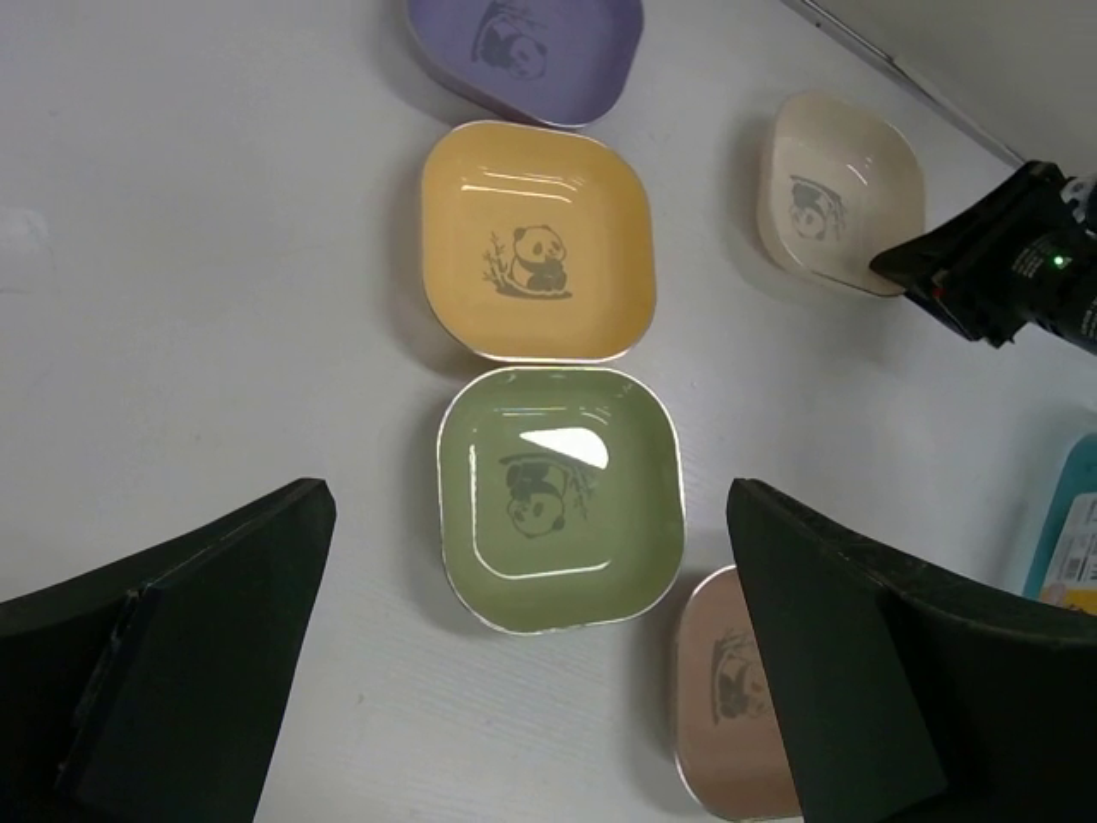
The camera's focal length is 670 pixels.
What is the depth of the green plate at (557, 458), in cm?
37.5
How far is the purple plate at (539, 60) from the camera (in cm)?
43.4
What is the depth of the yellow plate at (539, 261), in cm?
41.2
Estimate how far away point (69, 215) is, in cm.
33.4
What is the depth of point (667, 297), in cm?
44.6
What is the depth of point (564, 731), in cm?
37.9
